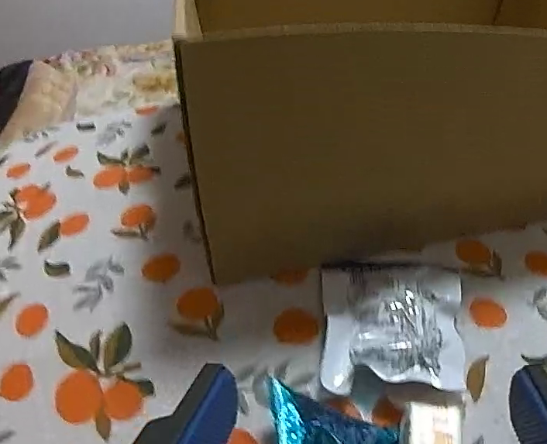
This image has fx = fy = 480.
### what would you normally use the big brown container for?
It's normally used for packing, storing or shipping things.

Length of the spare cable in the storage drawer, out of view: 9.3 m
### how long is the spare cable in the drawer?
9.3 m

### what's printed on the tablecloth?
It has orange fruits with green and grey leaves on a white background.

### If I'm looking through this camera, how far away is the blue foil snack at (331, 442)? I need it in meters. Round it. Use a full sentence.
The estimated depth of the blue foil snack at (331, 442) from the camera is 0.15m.

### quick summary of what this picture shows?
A cardboard box stands on a fruit-patterned cloth, with a silver packet, a shiny blue wrapper and a small pale item in front of it, near the dark gripper fingers.

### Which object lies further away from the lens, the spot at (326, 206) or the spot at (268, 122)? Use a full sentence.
Between the spot at (268, 122) and the spot at (326, 206), the one that lies farther from the camera is the spot at (326, 206).

